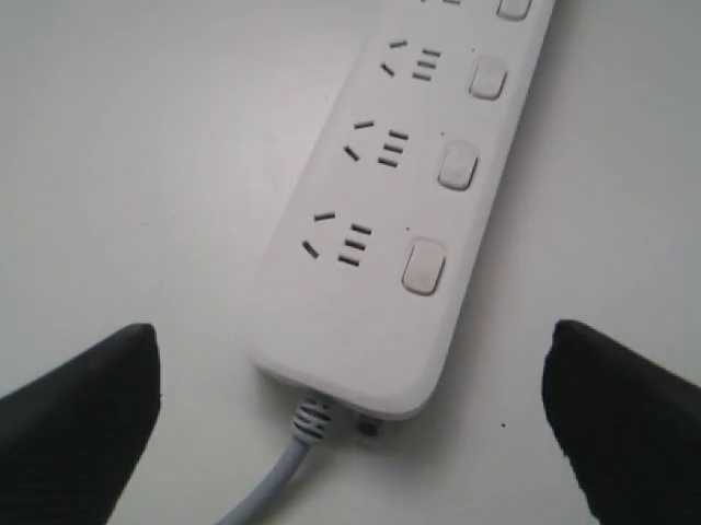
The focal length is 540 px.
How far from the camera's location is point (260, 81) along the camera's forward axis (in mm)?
264

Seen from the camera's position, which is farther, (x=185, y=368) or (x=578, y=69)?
(x=578, y=69)

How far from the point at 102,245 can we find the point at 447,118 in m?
0.156

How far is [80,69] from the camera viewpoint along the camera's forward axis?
0.278m

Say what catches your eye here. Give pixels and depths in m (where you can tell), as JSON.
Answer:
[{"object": "strip", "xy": [406, 197], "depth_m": 0.194}, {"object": "cord", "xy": [279, 481]}]

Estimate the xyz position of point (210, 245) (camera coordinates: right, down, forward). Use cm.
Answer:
(-5.9, 0.3, 23.1)

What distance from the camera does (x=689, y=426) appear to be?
0.242 ft

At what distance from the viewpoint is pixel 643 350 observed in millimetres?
202

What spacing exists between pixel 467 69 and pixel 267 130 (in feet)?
0.309

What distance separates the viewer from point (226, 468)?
0.196 meters

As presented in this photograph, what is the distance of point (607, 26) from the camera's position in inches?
10.25

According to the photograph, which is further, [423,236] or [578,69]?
[578,69]

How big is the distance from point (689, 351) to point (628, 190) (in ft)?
0.222

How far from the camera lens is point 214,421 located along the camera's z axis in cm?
20.3

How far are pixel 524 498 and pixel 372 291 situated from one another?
0.088m

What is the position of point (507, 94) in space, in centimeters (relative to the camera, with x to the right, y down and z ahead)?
(6.1, -5.5, 20.9)

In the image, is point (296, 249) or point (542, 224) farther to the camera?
point (542, 224)

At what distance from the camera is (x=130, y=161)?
25.2 centimetres
